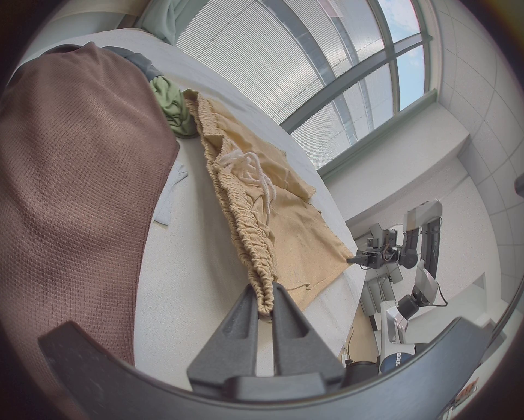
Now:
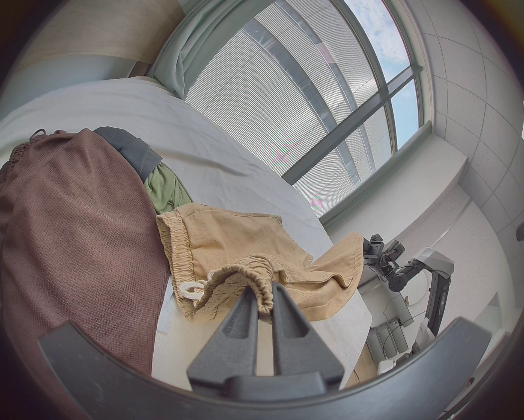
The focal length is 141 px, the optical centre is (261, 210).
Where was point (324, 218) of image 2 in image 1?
[321, 171]
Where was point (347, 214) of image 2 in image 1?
[343, 169]
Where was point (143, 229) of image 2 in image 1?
[149, 116]
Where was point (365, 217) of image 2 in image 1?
[361, 172]
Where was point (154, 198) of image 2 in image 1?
[159, 96]
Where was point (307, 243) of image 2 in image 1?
[308, 182]
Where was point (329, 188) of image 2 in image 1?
[327, 140]
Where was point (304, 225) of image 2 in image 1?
[304, 168]
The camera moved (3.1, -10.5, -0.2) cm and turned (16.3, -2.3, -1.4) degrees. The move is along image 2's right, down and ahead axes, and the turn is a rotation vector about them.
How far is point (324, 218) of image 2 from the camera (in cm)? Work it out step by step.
Match in image 1: (321, 171)
Lens distortion: small
With the camera's turn undone = (321, 171) rotated by (-16.3, 2.3, 1.4) degrees = (326, 213)
Parallax in y = 213 − 218 = -5 px, too small to triangulate
Estimated depth ≈ 208.7 cm
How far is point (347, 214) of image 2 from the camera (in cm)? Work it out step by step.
Match in image 1: (343, 169)
Lens distortion: too large to triangulate
Estimated depth ≈ 199.8 cm
